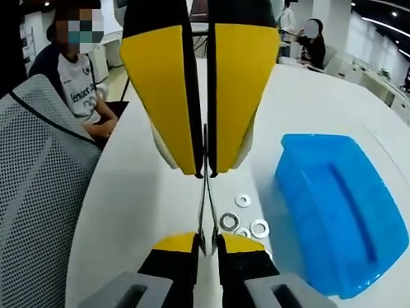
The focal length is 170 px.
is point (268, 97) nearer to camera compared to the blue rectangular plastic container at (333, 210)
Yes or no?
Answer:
no
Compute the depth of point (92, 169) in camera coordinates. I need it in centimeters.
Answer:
about 21.0 centimeters
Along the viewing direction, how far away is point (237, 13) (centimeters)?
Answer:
about 4.0 centimeters
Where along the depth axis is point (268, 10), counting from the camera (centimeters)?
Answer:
about 4.0 centimeters
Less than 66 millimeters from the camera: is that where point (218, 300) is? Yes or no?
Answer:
no
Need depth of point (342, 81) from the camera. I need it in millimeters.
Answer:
about 614 millimeters
